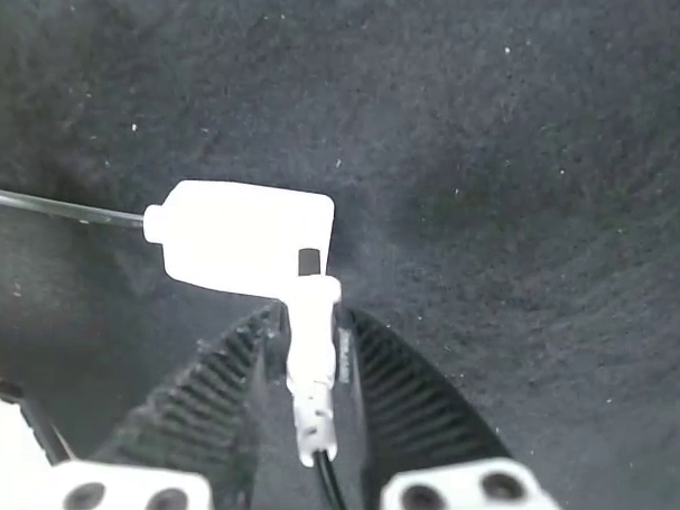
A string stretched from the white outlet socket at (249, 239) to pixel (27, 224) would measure 3 inches.
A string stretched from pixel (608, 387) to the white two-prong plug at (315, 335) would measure 5 inches.
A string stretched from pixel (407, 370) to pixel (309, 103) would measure 3 inches.
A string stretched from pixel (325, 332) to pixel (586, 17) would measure 4 inches.
